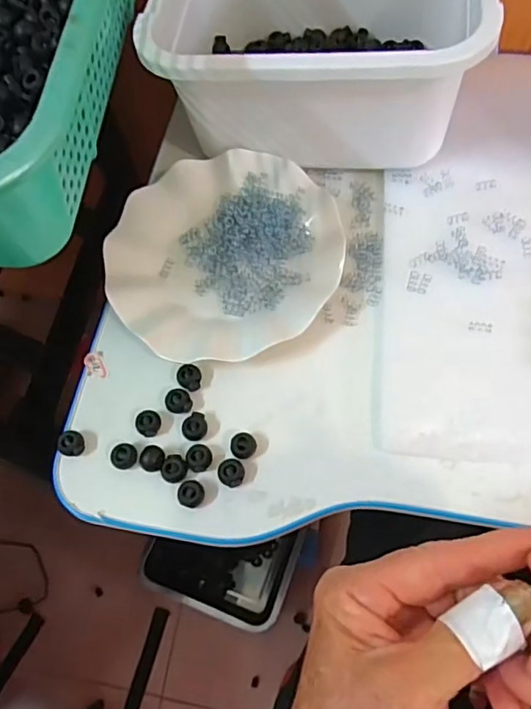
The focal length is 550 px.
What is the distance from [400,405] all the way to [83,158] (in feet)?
0.87

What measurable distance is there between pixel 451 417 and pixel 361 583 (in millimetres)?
179

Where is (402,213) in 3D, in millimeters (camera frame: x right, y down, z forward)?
(111, -115, 445)

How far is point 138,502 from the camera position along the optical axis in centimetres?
37.5

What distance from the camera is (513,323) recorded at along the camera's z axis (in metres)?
0.40

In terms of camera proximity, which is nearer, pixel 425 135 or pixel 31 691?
pixel 425 135

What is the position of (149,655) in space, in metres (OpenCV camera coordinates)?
(-0.194, 0.505, 0.920)

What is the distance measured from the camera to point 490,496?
36.0 centimetres

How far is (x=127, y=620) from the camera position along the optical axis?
946 mm

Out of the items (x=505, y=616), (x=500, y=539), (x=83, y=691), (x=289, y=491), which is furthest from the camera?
(x=83, y=691)

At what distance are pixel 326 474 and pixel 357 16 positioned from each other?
1.389 feet

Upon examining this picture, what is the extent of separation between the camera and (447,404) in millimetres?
381

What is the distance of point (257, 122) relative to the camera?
434 millimetres

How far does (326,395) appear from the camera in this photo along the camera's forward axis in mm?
399

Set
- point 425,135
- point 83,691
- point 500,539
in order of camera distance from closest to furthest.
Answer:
point 500,539 < point 425,135 < point 83,691

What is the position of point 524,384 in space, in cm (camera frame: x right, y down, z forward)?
(17.8, 2.0, 37.7)

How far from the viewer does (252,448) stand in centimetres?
37.5

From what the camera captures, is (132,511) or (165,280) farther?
(165,280)

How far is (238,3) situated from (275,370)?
1.149 ft

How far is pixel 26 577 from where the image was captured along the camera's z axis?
1.13m

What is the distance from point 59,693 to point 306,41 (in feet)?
3.38

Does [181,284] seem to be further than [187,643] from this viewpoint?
No

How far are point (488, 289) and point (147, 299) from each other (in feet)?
0.86
